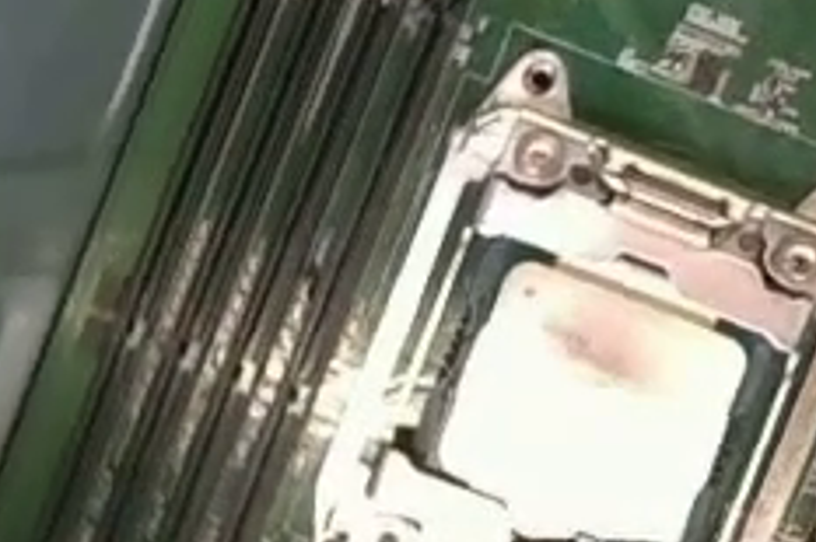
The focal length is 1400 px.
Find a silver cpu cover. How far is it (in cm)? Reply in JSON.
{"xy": [607, 347], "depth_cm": 22.9}
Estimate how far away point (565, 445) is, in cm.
23.0
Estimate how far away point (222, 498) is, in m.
0.240
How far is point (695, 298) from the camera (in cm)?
22.9
